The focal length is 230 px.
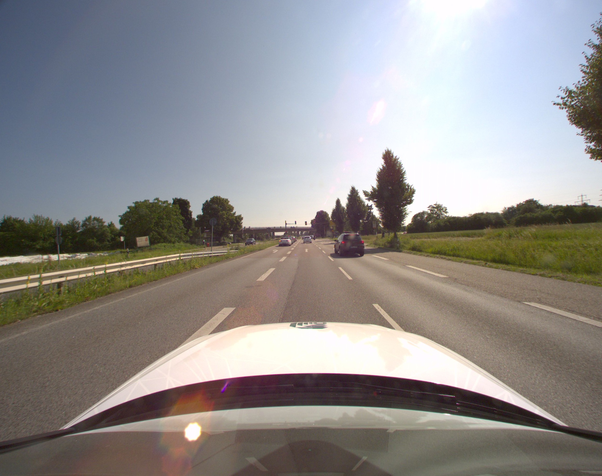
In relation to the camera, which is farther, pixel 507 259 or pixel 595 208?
pixel 595 208

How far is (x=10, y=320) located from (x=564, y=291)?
12.4 m

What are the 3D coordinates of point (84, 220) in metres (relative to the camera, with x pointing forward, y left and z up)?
(71.79, 70.33, 5.12)

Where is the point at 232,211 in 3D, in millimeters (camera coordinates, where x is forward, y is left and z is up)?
(69395, 22471, 7565)

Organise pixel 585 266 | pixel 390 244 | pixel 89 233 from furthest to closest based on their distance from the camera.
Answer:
pixel 89 233 > pixel 390 244 > pixel 585 266

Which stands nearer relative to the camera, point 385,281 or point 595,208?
point 385,281

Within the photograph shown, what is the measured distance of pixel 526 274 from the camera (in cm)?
811

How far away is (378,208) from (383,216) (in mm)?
1478

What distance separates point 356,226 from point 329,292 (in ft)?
137

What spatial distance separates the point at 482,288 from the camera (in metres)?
6.17

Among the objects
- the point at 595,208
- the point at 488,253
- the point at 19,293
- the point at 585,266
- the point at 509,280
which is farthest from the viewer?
the point at 595,208

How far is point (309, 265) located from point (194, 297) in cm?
665

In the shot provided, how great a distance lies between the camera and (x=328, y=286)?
665cm

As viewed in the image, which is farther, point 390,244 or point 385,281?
point 390,244

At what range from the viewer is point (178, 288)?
6975 mm

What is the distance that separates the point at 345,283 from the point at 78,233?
9720 centimetres

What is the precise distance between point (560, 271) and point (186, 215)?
6389 centimetres

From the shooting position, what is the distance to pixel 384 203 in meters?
26.5

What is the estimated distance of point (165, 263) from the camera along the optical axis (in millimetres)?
9725

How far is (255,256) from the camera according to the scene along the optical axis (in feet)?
59.0

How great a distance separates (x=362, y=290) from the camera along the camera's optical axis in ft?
20.9

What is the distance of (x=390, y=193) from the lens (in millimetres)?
27824

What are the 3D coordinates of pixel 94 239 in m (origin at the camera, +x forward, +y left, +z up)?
(70.24, 65.61, -1.00)
